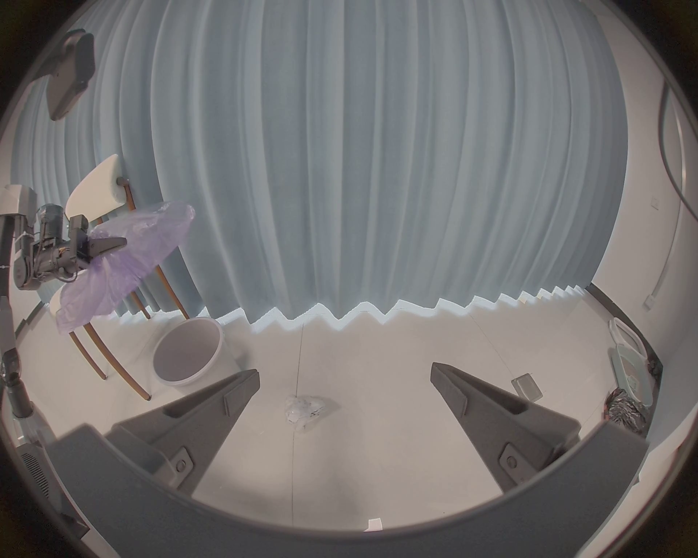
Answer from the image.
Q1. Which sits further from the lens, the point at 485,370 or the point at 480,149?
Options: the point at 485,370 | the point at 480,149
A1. the point at 485,370

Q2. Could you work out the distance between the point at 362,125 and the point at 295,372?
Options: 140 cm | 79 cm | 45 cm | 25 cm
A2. 79 cm

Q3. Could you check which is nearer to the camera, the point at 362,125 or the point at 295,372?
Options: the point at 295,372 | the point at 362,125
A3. the point at 362,125

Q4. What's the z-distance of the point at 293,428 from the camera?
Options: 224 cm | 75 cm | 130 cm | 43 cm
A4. 43 cm

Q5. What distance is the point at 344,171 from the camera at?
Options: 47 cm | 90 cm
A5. 47 cm

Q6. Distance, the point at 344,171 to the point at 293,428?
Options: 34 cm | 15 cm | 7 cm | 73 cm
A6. 73 cm

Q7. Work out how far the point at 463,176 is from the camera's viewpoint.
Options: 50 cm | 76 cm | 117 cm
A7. 50 cm

